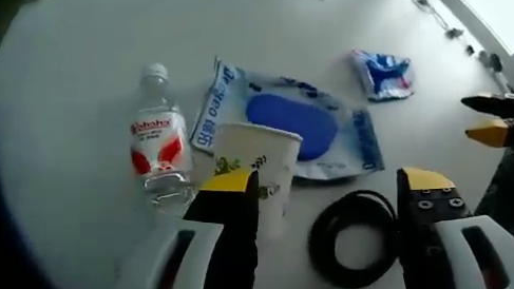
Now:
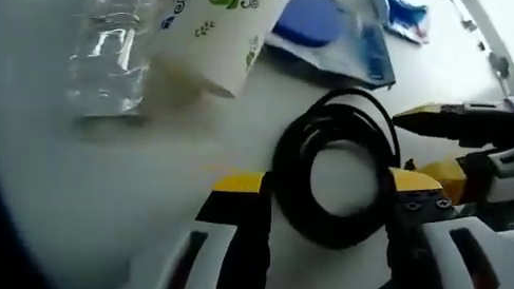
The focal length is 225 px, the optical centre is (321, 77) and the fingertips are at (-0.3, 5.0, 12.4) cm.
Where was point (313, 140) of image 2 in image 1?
[335, 224]
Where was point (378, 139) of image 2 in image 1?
[379, 213]
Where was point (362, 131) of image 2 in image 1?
[369, 211]
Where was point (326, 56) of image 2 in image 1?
[328, 162]
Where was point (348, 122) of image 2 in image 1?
[354, 210]
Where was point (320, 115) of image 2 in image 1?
[333, 212]
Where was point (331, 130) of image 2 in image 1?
[344, 219]
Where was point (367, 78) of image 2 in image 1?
[363, 170]
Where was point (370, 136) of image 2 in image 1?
[373, 213]
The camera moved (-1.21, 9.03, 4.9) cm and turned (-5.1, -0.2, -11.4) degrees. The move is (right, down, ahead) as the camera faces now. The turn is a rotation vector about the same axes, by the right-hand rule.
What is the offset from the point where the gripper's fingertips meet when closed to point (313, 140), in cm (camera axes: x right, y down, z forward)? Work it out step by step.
Same point in image 1: (335, 224)
Lens distortion: too large to triangulate
Depth by eye ≈ 14.8 cm
Right of the camera ≈ -0.5 cm
Down from the camera ≈ 4.3 cm
From the fingertips = (right, down, depth) - fingertips = (-0.5, 4.3, 14.8) - (-0.3, 5.0, 12.4) = (-0.2, -0.7, 2.4) cm
If I closed now, would that point be between the fingertips? no
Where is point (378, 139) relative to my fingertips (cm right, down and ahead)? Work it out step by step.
Same point in image 1: (379, 213)
Lens distortion: too large to triangulate
Depth by eye ≈ 17.8 cm
Right of the camera ≈ 4.7 cm
Down from the camera ≈ 5.1 cm
From the fingertips = (right, down, depth) - fingertips = (4.7, 5.1, 17.8) - (-0.3, 5.0, 12.4) = (5.0, 0.1, 5.4) cm
If I closed now, would that point be between the fingertips? no
